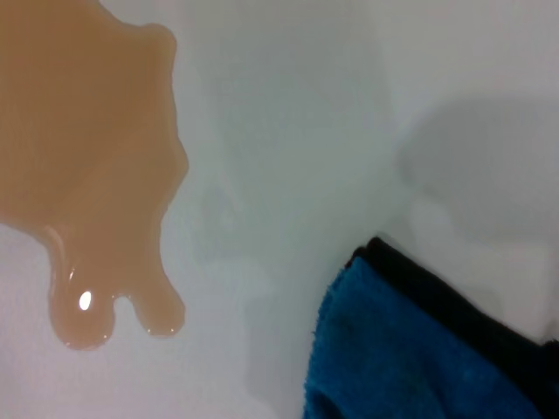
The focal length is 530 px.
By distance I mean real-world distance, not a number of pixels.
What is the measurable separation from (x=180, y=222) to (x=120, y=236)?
21 mm

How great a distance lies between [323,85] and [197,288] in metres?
0.085

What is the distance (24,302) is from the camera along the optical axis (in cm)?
18.1

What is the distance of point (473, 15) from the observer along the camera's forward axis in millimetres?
194

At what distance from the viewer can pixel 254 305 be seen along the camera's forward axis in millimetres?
186

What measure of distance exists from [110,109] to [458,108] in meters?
0.124

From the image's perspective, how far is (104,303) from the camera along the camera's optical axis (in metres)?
0.182

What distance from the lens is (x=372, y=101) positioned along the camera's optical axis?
0.627ft

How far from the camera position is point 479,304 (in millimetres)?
190

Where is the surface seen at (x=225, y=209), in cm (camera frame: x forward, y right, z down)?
(18.6, -2.1, 0.0)

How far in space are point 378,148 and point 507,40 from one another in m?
0.062

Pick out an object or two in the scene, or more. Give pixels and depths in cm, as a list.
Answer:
- puddle [82, 166]: 18.3 cm

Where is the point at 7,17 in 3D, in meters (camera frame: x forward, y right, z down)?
(0.184, -0.096, -0.067)

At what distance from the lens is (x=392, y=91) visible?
0.628 feet

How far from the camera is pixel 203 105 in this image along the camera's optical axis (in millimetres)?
187
